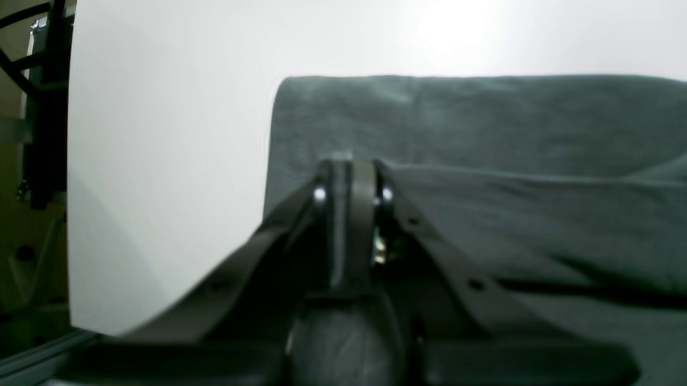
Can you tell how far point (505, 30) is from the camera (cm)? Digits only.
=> 13.1
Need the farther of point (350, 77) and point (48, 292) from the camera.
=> point (48, 292)
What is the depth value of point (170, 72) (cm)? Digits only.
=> 17.7
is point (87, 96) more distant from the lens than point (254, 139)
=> yes
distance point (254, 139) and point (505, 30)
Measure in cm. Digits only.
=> 13.5
